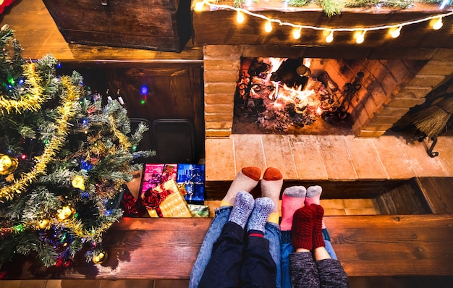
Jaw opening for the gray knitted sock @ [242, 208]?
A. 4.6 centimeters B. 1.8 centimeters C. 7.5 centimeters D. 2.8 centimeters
C
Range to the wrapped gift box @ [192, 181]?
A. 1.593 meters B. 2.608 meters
A
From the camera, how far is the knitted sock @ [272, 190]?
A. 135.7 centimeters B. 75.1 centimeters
A
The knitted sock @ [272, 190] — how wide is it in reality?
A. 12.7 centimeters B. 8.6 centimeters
B
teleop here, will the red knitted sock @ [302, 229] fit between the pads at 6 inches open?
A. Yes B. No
A
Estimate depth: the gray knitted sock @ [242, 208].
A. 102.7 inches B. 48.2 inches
B
